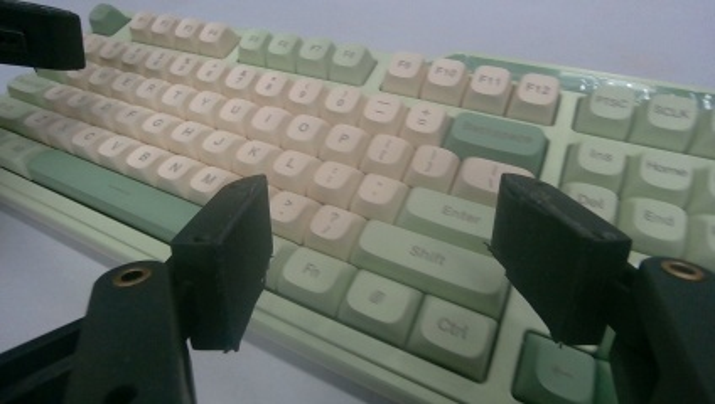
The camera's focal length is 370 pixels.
For the longest reach from an image edge to the green spacebar seen at x=140, y=206, should the arm enter from the right or left edge?
Right.
Looking at a see-through print of this image from the printed side, is the Shift key seen at x=456, y=273 to the right or left of the green spacebar seen at x=140, y=206?
Right.
